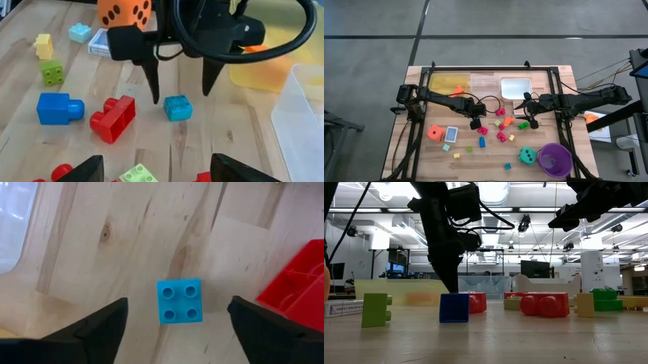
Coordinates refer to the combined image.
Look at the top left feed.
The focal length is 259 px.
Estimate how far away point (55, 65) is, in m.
0.398
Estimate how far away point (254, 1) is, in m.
0.562
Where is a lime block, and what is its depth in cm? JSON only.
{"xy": [138, 181], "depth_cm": 28.2}
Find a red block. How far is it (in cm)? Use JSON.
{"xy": [112, 117], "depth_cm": 32.8}
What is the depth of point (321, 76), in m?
0.364
